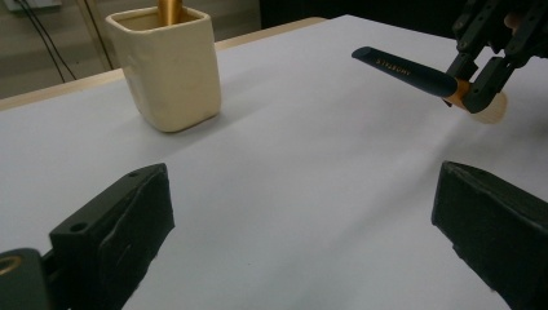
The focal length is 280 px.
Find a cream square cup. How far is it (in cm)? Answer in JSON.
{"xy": [166, 54], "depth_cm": 25.1}
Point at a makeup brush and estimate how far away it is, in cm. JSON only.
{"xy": [434, 82], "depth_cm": 19.3}
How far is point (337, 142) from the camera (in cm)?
29.6
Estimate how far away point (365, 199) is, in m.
0.235
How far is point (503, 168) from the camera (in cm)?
26.5
